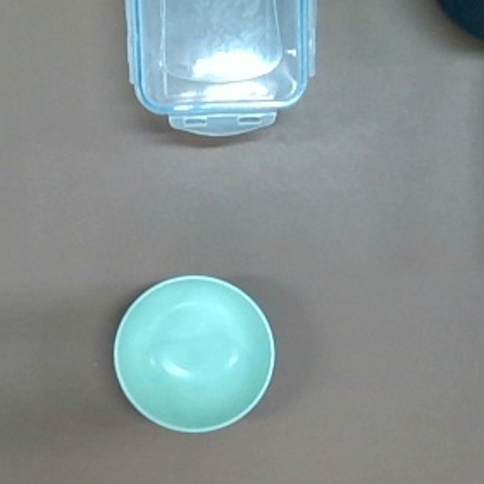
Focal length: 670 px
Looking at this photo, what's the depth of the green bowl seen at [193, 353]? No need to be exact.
60 cm.
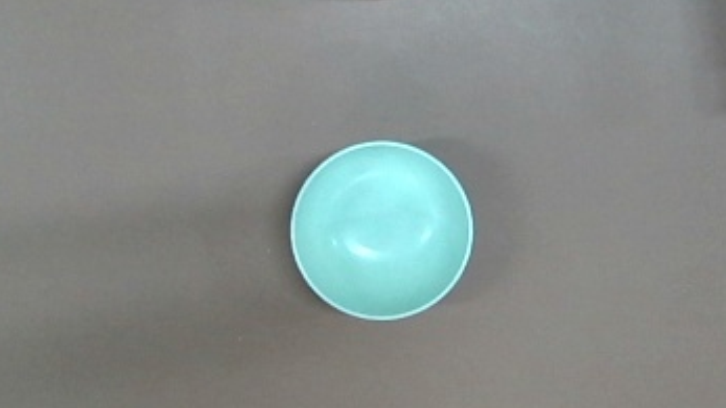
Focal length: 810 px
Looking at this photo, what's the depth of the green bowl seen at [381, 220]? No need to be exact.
64 cm.
